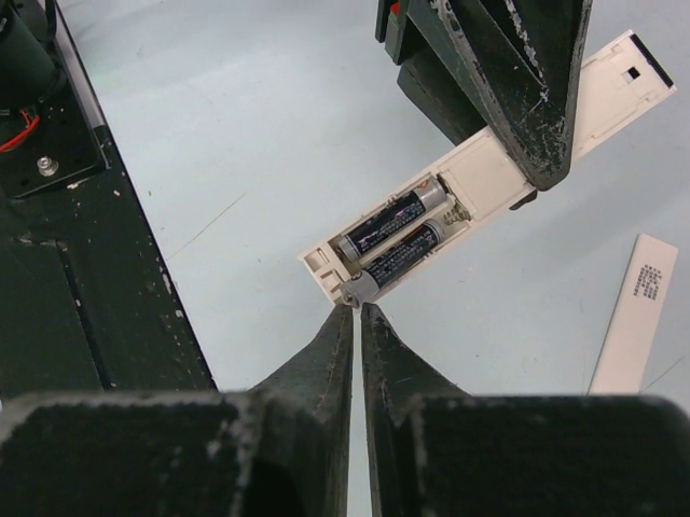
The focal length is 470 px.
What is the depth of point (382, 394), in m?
0.08
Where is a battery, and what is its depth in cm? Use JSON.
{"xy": [426, 196], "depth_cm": 16.3}
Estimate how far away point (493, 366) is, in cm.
30.5
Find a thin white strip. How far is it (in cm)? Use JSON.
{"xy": [648, 277], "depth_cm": 32.9}
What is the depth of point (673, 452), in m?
0.03
